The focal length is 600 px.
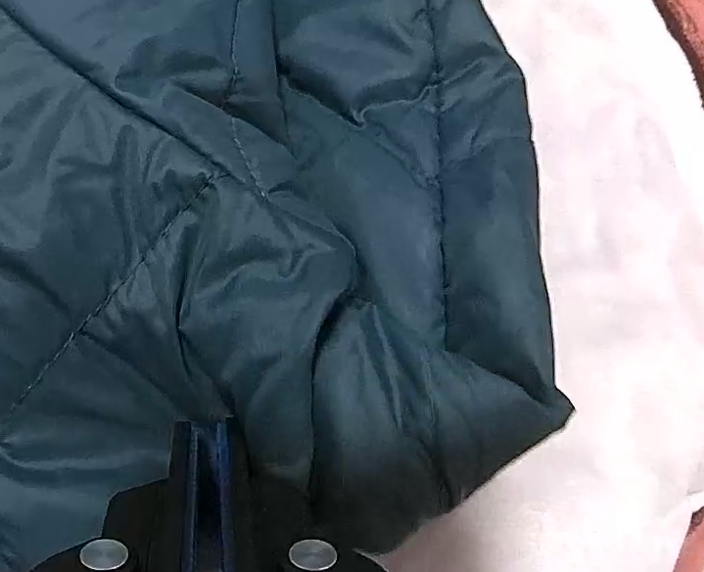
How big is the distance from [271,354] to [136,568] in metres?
0.046

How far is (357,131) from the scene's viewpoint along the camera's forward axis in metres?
0.140

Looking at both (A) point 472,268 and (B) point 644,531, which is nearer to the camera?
(A) point 472,268

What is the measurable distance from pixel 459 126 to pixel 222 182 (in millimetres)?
60

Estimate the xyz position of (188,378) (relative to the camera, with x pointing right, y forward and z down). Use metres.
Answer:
(-0.031, 0.111, 0.018)

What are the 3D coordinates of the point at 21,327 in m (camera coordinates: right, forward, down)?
(-0.063, 0.103, 0.008)

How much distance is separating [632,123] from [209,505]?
9.83 inches

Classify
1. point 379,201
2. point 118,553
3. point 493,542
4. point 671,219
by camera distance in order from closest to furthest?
point 118,553
point 379,201
point 493,542
point 671,219

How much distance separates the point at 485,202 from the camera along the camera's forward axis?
0.415 feet

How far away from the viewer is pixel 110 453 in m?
0.114

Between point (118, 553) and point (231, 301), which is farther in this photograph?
point (231, 301)

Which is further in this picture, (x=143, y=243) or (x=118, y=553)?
(x=143, y=243)

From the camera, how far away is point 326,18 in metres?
0.152

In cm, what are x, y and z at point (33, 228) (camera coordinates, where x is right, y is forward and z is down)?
(-6.0, 10.2, -1.1)

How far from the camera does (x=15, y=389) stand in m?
0.105

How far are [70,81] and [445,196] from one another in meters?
0.084

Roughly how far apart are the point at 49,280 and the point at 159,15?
0.204 feet

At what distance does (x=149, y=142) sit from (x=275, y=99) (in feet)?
0.111

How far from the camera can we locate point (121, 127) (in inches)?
4.26

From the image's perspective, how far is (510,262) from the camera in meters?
0.120

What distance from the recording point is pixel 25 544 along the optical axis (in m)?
0.104

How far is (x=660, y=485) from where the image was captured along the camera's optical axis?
205 mm

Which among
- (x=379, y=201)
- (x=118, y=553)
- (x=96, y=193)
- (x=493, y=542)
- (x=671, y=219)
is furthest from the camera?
(x=671, y=219)
